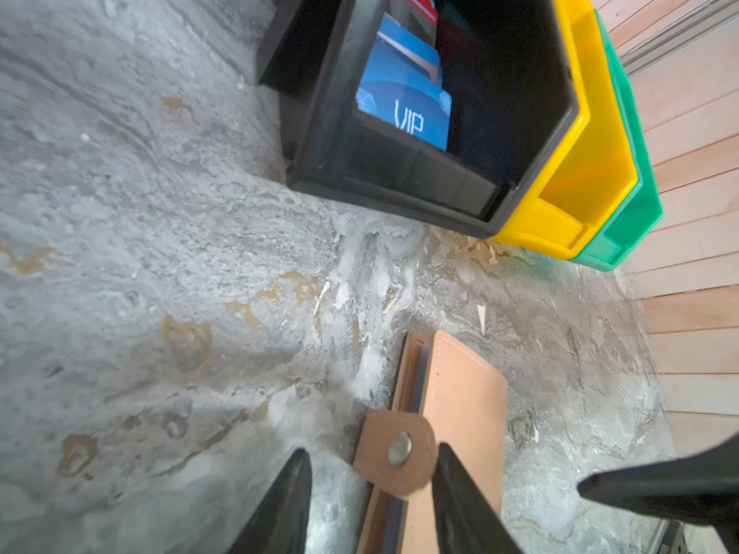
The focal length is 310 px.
- Between the spot at pixel x=598, y=44 and the spot at pixel x=76, y=56, which is at greater depth?
1: the spot at pixel x=598, y=44 2: the spot at pixel x=76, y=56
- 1
- Report the depth value at the spot at pixel x=350, y=152.
1: 0.099 m 2: 0.011 m 3: 0.047 m 4: 0.023 m
- 1
- Please give distance of the spot at pixel x=334, y=70 from the spot at pixel x=598, y=44.
1: 0.528 m 2: 0.256 m
- 2
- checking depth order, the spot at pixel x=129, y=534 or the spot at pixel x=545, y=272 nearer the camera?
1: the spot at pixel x=545, y=272 2: the spot at pixel x=129, y=534
- 2
- distance from camera to the spot at pixel x=251, y=37?
1: 0.066 m 2: 0.094 m 3: 0.047 m 4: 0.132 m
- 4
- depth of the spot at pixel x=334, y=70
1: 0.038 m 2: 0.082 m
- 2
- Now find how far the spot at pixel x=251, y=37 is from the spot at pixel x=350, y=152.
1: 0.026 m 2: 0.045 m 3: 0.079 m
- 3
